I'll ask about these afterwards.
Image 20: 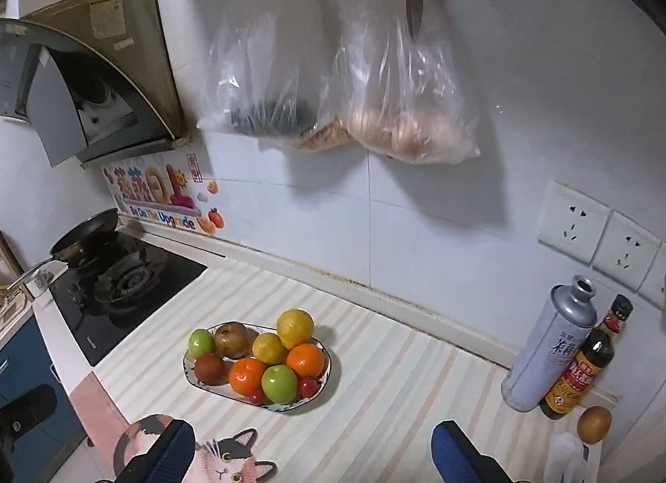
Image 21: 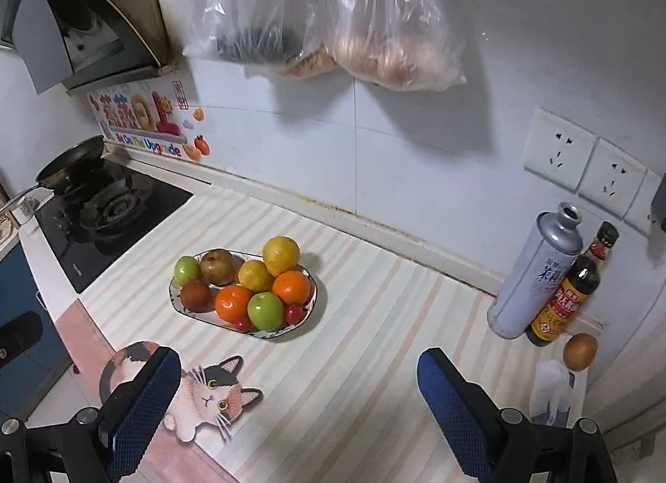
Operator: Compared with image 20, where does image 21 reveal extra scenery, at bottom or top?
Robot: bottom
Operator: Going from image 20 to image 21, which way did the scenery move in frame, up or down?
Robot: up
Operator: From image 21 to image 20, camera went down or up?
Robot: up
